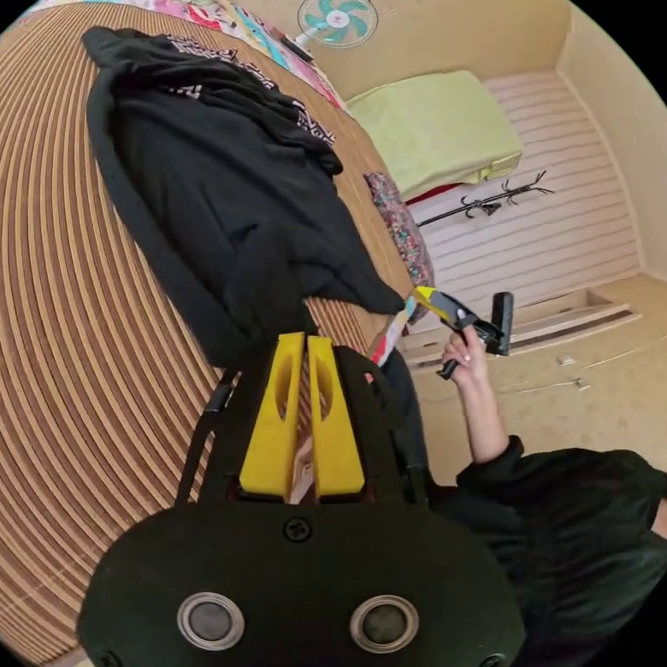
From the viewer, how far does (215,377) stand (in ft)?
0.557

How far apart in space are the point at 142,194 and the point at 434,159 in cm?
222.8

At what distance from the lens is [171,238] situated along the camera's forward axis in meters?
0.163

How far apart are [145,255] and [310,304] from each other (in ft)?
0.645

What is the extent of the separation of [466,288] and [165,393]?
9.002ft

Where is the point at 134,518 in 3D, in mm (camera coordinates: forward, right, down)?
(87, -119, 114)

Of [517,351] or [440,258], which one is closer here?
[517,351]

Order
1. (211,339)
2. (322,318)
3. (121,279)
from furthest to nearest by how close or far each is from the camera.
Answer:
1. (322,318)
2. (211,339)
3. (121,279)

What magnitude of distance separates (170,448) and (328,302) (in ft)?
0.865

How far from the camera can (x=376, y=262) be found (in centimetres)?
58.1

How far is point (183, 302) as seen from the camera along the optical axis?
15.8cm

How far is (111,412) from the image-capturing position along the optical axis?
10.0 cm

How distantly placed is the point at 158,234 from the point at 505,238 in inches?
108.19

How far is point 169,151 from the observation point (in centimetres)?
16.5

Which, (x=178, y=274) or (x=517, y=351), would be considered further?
(x=517, y=351)

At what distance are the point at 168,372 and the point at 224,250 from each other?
0.119m

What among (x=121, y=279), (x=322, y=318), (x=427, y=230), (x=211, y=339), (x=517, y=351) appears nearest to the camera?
(x=121, y=279)

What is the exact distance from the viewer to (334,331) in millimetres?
332

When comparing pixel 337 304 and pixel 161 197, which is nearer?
pixel 161 197

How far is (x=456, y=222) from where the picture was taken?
83.51 inches

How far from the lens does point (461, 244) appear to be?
219.3 centimetres

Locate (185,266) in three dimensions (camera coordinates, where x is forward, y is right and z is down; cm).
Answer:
(16.2, -11.4, -5.4)

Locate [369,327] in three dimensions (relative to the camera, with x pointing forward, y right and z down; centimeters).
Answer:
(42.2, 6.4, -1.0)
